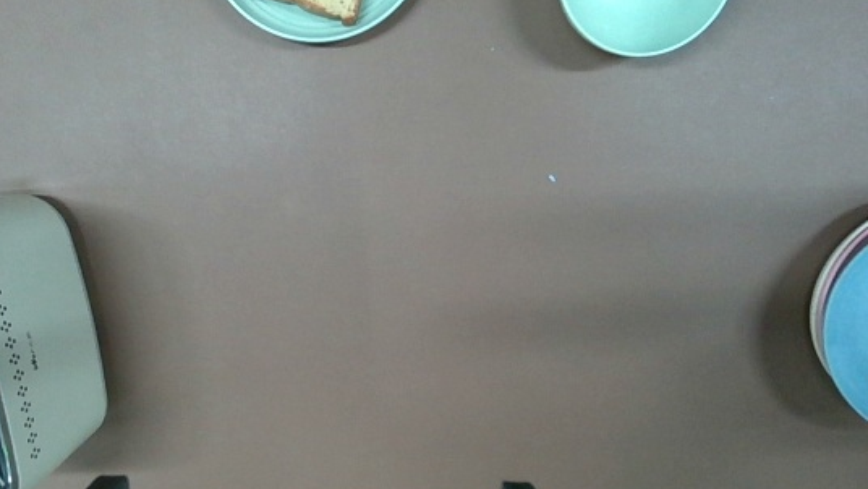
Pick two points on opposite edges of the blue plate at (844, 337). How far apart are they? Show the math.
Physical span ≈ 11.5 cm
Opposite edges: (845, 266), (845, 399)
Span in the image = 399 − 266 = 133 px
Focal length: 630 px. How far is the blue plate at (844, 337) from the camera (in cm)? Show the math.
Distance = focal length × physical span / span in the image = 630 × 11.5 / 133 = 54.5 cm
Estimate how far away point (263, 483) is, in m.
0.645
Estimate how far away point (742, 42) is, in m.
0.531
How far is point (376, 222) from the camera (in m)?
0.583
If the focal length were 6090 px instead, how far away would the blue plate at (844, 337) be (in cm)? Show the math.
Distance = focal length × physical span / span in the image = 6090 × 11.5 / 133 = 526.6 cm
